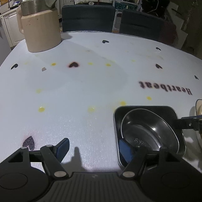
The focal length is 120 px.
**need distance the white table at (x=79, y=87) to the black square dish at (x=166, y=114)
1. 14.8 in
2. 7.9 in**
2

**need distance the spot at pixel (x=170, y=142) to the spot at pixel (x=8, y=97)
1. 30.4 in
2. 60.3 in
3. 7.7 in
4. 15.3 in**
4

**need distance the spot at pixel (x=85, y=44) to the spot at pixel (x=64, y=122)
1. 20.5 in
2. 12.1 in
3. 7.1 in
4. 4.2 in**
2

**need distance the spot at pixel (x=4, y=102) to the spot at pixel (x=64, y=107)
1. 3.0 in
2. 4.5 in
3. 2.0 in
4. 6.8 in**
4

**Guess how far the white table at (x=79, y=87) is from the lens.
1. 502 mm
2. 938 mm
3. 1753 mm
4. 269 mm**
4

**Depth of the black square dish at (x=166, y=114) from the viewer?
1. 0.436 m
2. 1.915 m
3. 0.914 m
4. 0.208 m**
4

